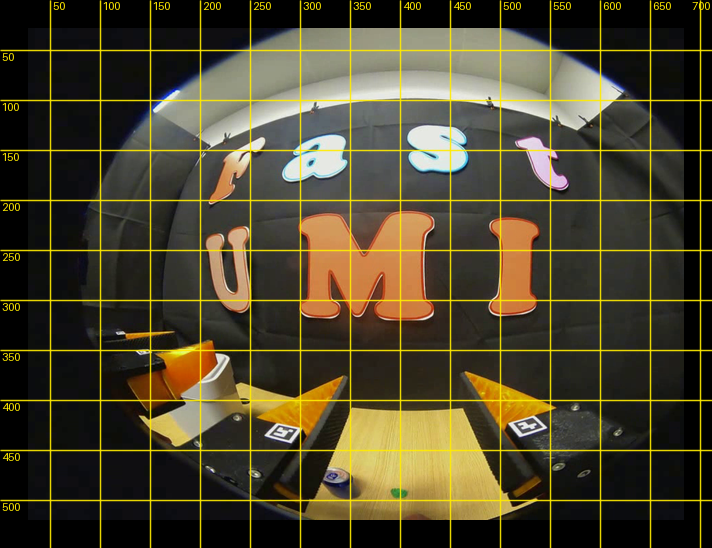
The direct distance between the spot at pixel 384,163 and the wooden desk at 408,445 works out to 894 millimeters.
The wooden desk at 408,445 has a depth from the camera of 383 millimeters.
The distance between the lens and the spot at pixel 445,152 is 520 millimeters.
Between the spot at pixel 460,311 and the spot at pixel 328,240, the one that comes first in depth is the spot at pixel 460,311.
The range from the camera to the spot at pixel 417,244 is 523 millimeters.
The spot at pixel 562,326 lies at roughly 418 millimeters from the camera.
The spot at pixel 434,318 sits 521 millimeters from the camera.
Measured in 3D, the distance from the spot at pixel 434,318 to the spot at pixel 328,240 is 363 millimeters.
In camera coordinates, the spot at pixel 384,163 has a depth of 566 millimeters.
